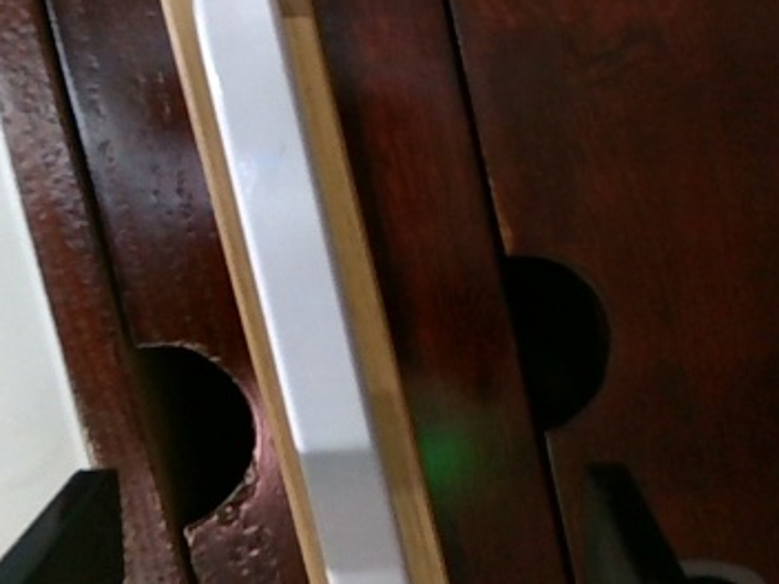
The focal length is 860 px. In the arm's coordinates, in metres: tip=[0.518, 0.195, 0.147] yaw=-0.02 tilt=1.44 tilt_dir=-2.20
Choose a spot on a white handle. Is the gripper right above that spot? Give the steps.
White handle: at (315, 357)
Where the gripper would land: (343, 443)
Gap right in the picture ≈ -0.013 m
Gap up in the picture ≈ 0.018 m
Picture right, in the arm's axes = (cos(yaw), sin(yaw)) = (cos(-0.02), sin(-0.02)) = (1.000, -0.020)
Picture up, in the arm's axes = (-sin(yaw), cos(yaw)) = (0.020, 1.000)
Move = gap right × picture right + gap up × picture up = -0.013 × (1.000, -0.020) + 0.018 × (0.020, 1.000) = (-0.013, 0.018) m
New position = tip + move = (0.518, 0.195) + (-0.013, 0.018) = (0.505, 0.213) m
Distance to move = √((-0.013)² + 0.018²) = 0.022 m
Lined up (within 0.02 m)? 0.022 ≥ 0.02, so no
